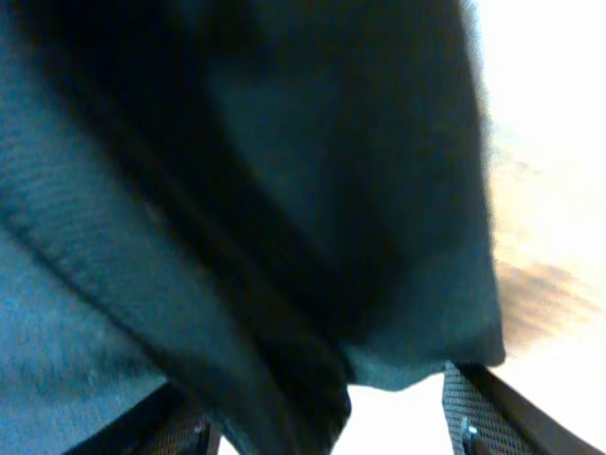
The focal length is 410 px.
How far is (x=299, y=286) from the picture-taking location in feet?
0.35

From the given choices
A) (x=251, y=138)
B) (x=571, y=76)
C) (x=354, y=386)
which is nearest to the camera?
(x=571, y=76)

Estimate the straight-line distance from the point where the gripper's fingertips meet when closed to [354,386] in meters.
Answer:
0.02

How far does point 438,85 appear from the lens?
8.1 centimetres

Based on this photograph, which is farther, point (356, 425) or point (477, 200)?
point (356, 425)

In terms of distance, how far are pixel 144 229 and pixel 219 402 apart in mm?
43

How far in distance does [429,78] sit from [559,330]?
66mm

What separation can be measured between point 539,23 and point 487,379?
0.07m

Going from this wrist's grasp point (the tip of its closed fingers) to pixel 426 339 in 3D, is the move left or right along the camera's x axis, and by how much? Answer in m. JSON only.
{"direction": "right", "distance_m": 0.025}

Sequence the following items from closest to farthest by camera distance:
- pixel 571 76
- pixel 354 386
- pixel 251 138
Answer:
pixel 571 76
pixel 251 138
pixel 354 386

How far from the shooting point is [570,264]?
8.6 centimetres

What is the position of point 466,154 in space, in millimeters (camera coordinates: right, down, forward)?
(35, -16, 85)

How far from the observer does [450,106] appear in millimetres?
82

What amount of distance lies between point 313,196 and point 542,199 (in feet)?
0.16

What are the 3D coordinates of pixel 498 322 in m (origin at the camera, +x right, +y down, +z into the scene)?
(0.048, 0.024, 0.098)

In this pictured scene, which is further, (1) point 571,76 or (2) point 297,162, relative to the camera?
(2) point 297,162

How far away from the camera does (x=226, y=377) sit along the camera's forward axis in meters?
0.10

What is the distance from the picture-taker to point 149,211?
10.0 centimetres

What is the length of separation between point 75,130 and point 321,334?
75mm

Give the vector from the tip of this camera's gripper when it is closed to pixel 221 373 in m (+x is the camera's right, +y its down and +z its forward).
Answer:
(-0.026, 0.000, 0.004)

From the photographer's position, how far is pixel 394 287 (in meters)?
0.10

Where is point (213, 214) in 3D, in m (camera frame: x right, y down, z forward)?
(-0.021, -0.003, 0.102)

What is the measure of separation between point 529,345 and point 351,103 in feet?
0.24

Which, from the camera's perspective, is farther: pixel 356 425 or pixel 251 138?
pixel 356 425

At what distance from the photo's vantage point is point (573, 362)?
3.76 inches

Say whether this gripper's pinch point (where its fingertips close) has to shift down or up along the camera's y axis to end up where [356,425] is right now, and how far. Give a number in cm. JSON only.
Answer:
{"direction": "down", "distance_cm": 2.4}

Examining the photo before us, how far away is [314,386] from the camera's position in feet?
0.38
